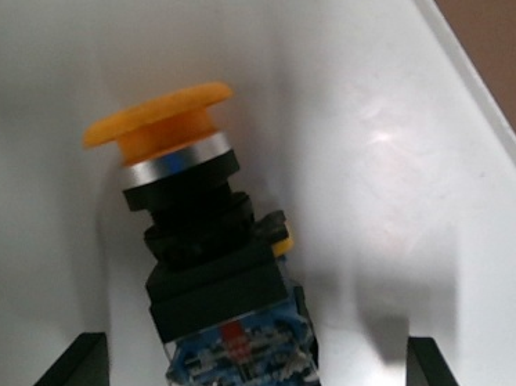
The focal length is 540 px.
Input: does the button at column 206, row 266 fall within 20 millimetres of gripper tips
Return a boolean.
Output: false
